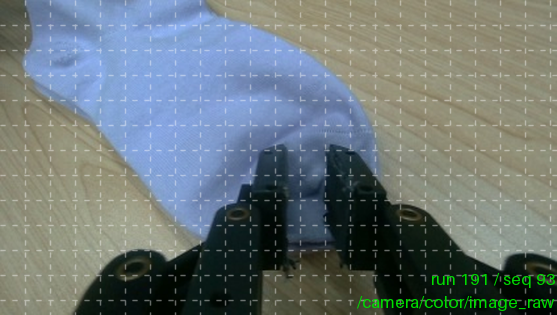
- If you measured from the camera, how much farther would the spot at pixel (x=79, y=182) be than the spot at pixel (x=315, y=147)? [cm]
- Roughly 3.0 centimetres farther from the camera.
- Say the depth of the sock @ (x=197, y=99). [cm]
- Roughly 11.2 centimetres.
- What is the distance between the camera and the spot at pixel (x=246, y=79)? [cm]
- Roughly 10.8 centimetres.
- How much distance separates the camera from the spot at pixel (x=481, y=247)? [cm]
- Roughly 10.2 centimetres.
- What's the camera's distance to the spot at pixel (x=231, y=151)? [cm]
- Estimated at 9.9 centimetres.
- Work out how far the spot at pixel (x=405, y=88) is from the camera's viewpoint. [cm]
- It's 13.4 centimetres away.
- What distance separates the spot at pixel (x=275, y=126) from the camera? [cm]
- Somewhere near 10.1 centimetres.
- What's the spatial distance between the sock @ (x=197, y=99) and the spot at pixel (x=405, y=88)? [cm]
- It comes to 9.5 centimetres.
